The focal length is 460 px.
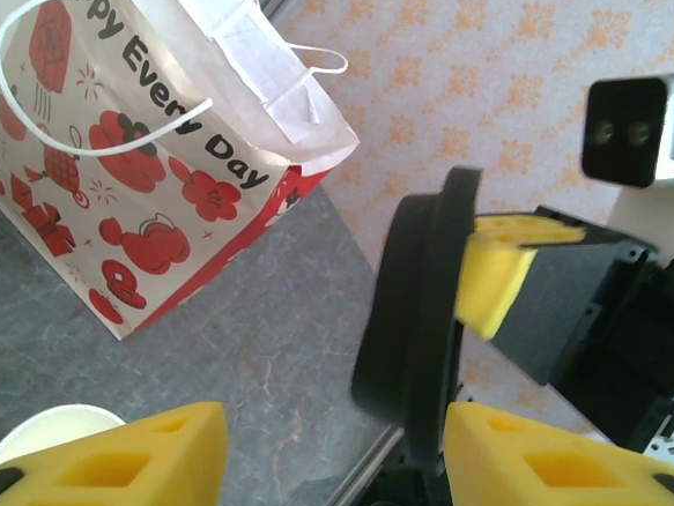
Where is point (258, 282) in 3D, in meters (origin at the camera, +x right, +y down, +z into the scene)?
(-0.102, 0.038, 0.586)

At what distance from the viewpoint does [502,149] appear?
70.1 centimetres

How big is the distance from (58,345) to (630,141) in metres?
0.424

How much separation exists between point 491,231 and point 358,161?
2.227 feet

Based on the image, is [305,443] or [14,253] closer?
[14,253]

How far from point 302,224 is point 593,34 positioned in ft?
1.578

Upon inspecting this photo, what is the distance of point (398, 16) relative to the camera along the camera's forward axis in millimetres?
738

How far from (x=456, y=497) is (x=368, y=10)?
2.664ft

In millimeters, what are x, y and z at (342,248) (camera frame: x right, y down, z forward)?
(10, -7, 762)

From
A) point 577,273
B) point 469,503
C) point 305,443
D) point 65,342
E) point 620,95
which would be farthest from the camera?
point 305,443

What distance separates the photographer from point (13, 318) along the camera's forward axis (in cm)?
36.6

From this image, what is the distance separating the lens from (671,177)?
0.552 ft

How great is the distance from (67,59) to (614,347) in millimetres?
330

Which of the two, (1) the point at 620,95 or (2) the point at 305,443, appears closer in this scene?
(1) the point at 620,95

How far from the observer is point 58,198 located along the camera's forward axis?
0.345 metres

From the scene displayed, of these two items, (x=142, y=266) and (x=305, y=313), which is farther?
(x=305, y=313)

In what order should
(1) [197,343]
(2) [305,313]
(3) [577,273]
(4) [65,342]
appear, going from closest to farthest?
(3) [577,273] < (4) [65,342] < (1) [197,343] < (2) [305,313]

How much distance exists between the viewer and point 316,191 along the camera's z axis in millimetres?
790

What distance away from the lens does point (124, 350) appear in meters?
0.419

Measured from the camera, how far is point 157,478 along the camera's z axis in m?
0.061

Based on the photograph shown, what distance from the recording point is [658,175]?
0.169m

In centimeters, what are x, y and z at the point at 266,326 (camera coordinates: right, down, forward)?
(-8.7, 9.0, 55.9)

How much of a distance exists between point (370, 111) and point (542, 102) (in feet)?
0.911
